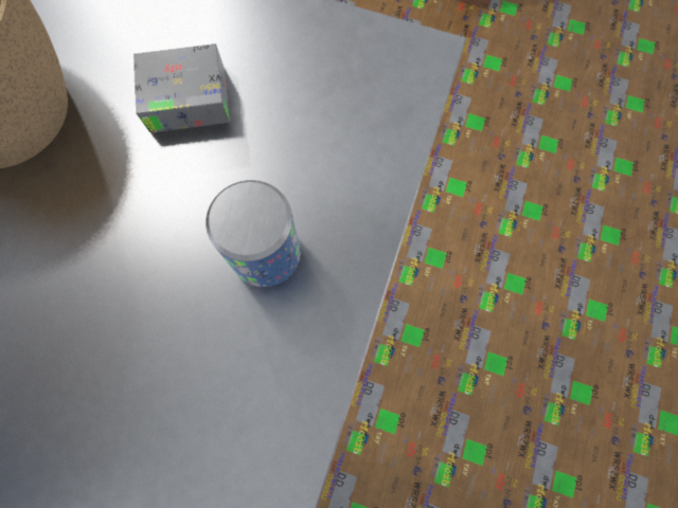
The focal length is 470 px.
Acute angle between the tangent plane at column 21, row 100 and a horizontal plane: 82°
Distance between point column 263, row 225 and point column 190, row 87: 22.1 cm
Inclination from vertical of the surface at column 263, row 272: 0°
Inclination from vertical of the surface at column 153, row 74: 90°
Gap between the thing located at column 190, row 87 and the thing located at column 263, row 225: 13.0 cm
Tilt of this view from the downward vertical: 16°
